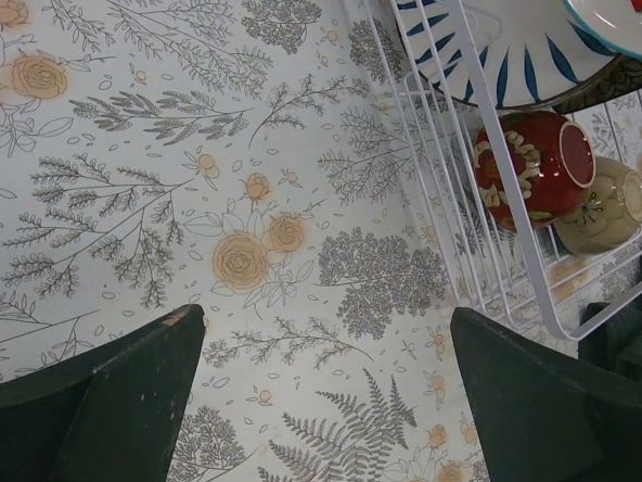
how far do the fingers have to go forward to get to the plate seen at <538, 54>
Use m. 0.266
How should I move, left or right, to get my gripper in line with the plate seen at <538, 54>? right
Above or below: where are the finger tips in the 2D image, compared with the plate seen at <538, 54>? below
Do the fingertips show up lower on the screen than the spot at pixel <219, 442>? no
